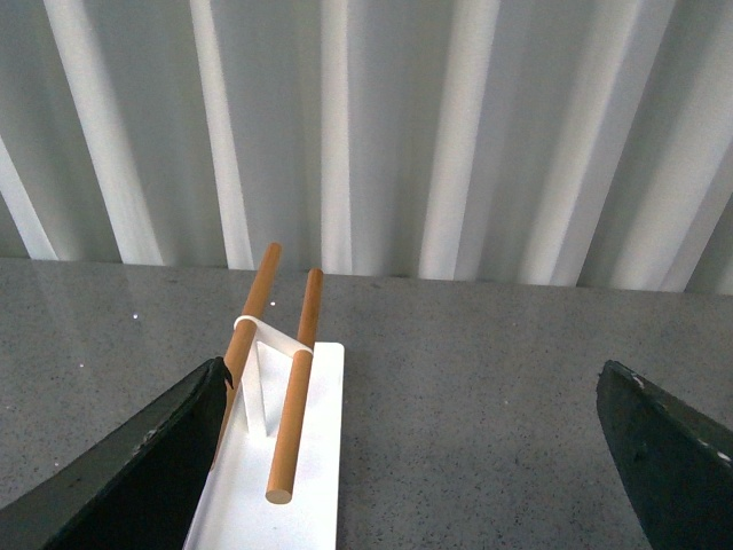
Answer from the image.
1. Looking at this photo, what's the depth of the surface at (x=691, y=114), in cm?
54.2 centimeters
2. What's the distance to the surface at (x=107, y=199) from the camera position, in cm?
61.5 centimeters
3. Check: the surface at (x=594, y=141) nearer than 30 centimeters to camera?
nope
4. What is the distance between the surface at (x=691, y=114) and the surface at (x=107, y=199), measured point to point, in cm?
74.9 centimeters
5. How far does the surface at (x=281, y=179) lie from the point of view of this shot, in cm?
61.7 centimeters
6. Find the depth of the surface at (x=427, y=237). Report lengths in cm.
64.7 centimeters
